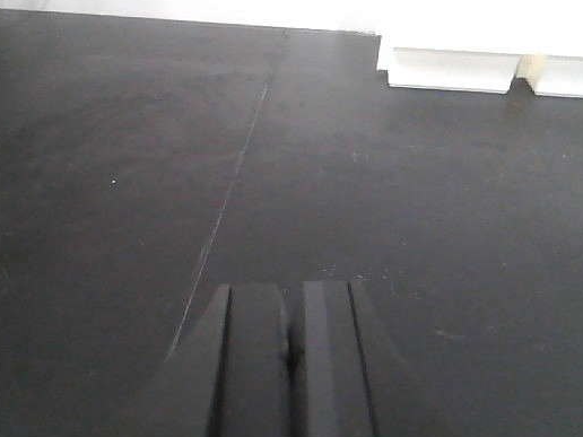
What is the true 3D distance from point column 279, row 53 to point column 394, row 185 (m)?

around 0.321 m

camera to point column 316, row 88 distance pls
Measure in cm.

around 60.7 cm

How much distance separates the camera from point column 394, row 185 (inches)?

around 17.6 in

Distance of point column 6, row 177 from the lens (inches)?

around 17.2 in

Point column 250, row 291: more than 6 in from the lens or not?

no

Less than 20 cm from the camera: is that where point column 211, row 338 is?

yes

